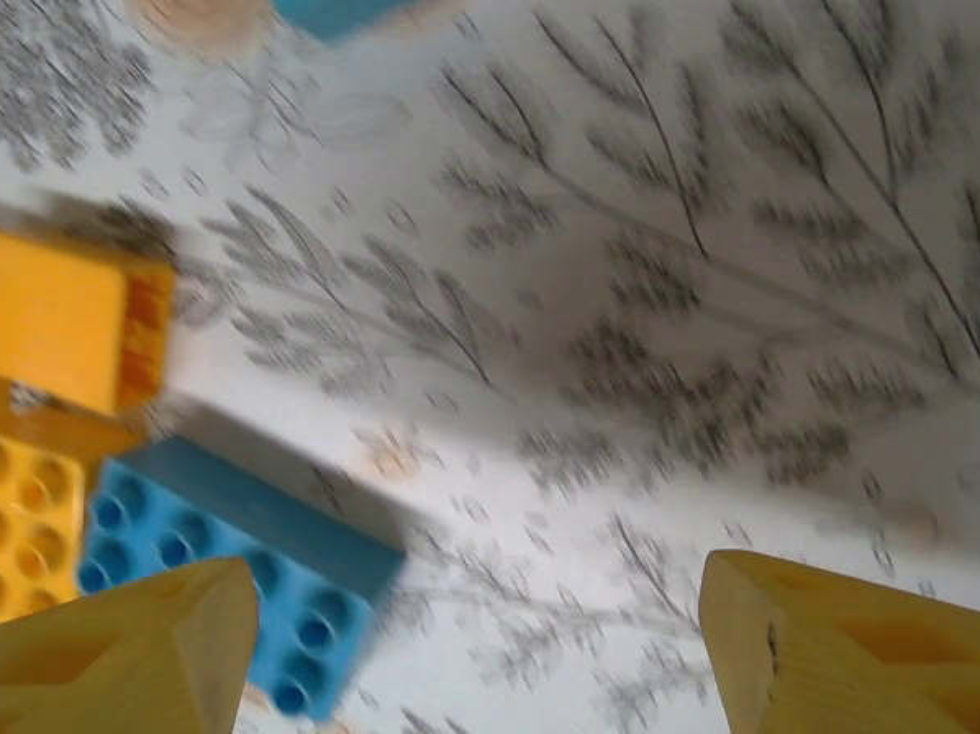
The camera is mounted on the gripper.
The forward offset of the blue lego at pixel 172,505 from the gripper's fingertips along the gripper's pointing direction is 1.3 in.
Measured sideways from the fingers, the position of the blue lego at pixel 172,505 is 2.4 in to the left.
